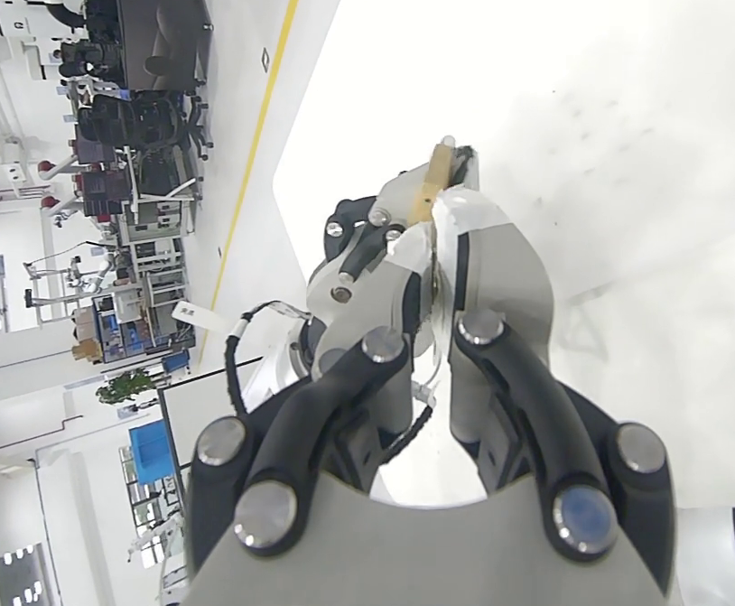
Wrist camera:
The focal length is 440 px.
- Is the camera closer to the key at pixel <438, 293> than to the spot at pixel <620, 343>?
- yes
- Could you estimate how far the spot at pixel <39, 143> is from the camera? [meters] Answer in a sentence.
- Along the camera's viewing axis, the spot at pixel <39, 143> is 5.90 meters out.
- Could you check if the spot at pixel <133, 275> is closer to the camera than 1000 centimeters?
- yes
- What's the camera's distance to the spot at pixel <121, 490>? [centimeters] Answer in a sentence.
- From where the picture was taken, the spot at pixel <121, 490> is about 625 centimeters away.
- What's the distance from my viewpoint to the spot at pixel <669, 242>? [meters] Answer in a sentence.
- In camera coordinates, the spot at pixel <669, 242> has a depth of 0.24 meters.
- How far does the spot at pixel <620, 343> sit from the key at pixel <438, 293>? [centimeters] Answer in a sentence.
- In the real scene, the key at pixel <438, 293> and the spot at pixel <620, 343> are separated by 22 centimeters, point to point.
